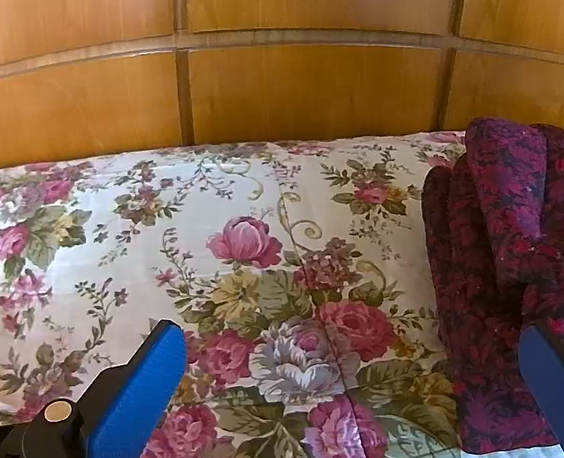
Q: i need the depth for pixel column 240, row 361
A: Around 26.3 cm.
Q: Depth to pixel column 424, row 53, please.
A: About 53.2 cm from the camera.
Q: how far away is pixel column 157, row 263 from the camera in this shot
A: 34.6 cm.
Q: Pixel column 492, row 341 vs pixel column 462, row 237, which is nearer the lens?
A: Pixel column 492, row 341 is closer to the camera.
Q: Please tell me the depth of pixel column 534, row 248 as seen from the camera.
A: The camera is 17.0 cm from pixel column 534, row 248.
